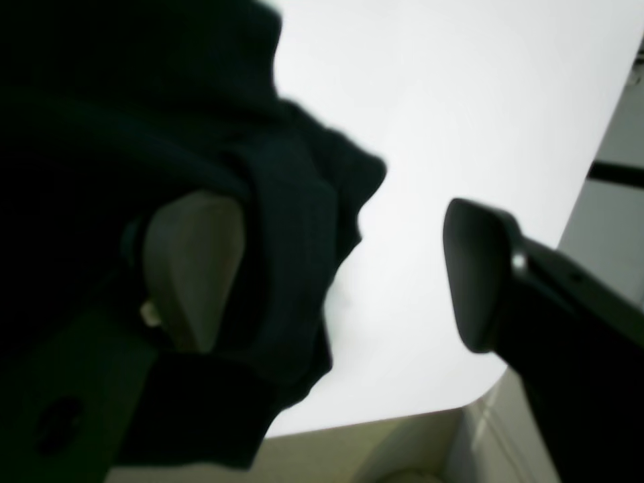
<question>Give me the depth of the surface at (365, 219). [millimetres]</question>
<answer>About 184 mm from the camera.</answer>
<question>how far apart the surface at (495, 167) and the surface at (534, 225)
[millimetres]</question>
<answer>Somewhere around 61 mm.</answer>
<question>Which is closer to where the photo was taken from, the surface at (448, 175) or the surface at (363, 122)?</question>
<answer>The surface at (363, 122) is closest.</answer>
